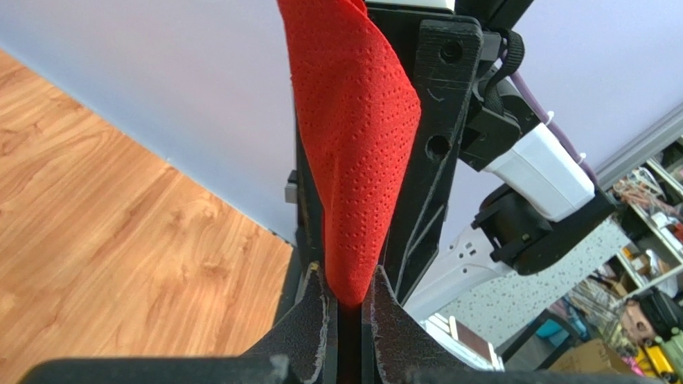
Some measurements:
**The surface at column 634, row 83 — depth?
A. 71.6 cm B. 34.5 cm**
A.

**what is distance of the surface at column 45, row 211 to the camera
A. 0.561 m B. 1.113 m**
A.

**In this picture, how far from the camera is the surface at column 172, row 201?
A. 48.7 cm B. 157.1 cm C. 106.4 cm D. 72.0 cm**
D.

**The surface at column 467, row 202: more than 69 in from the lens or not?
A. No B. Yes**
A.

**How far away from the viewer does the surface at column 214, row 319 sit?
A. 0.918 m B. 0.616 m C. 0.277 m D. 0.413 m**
B.

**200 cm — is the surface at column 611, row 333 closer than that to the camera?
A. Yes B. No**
B.

